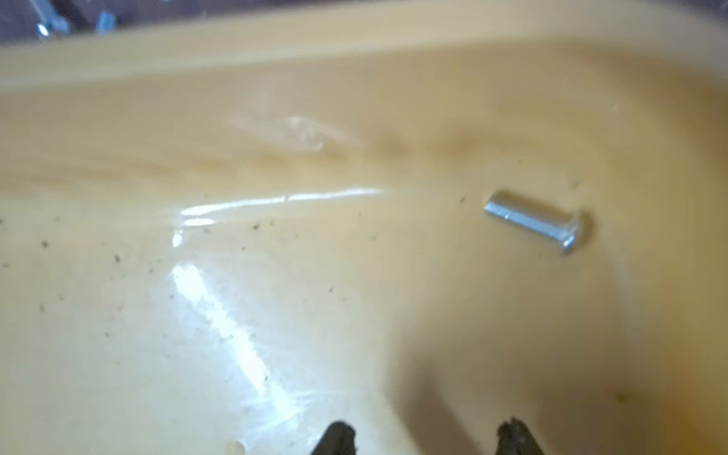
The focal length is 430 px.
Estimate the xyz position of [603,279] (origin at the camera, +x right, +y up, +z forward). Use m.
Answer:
(0.060, -0.012, 0.100)

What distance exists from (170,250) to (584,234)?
111mm

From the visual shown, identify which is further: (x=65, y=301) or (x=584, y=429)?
(x=65, y=301)

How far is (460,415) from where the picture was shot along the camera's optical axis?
0.363 feet

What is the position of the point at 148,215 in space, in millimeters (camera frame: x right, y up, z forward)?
(-59, 3, 130)

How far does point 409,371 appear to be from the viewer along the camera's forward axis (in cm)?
11.4

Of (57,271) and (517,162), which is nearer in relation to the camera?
(517,162)

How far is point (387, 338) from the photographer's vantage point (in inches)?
4.51

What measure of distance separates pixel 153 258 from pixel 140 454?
5.2cm

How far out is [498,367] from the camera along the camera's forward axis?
0.108 meters

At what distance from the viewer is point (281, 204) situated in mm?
120

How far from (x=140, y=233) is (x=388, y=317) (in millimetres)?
74

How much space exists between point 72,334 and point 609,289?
149 mm

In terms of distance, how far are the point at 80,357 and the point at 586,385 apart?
0.141 metres

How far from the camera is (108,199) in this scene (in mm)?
132

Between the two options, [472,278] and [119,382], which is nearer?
[472,278]

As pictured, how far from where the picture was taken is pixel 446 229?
0.109m

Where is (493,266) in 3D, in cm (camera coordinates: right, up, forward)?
(3.3, -0.9, 10.7)

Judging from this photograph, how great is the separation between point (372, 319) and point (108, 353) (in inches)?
3.08

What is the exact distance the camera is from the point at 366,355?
0.116 m

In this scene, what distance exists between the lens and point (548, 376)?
10.4 centimetres
